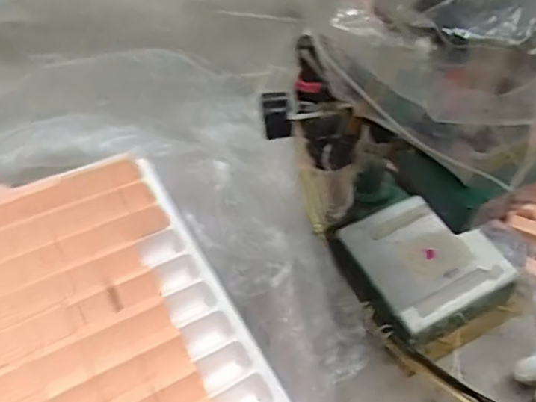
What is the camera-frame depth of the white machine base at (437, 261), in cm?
53.3
